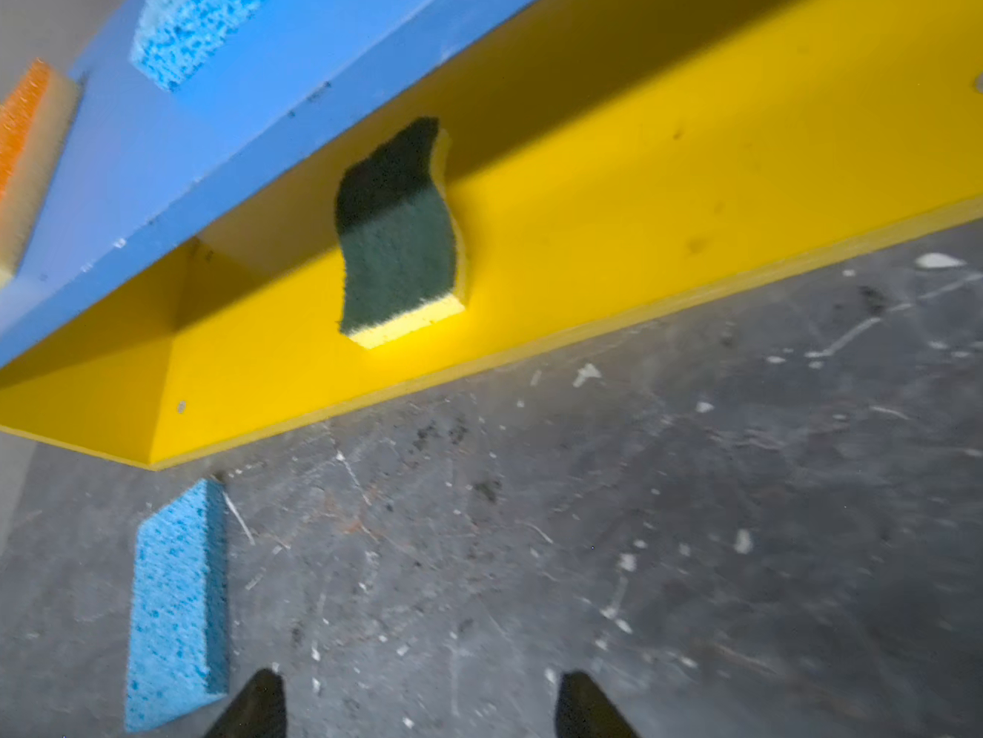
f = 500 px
If a visual-servo error is the blue sponge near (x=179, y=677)'s pixel position minus the scourer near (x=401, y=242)'s, does the x part of that error point right or left? Return JSON.
Answer: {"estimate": "left"}
To make the scourer bump the blue sponge by a sideways shove, should the shove go rightward or leftward, as the camera sees it? Return JSON.
Answer: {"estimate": "leftward"}
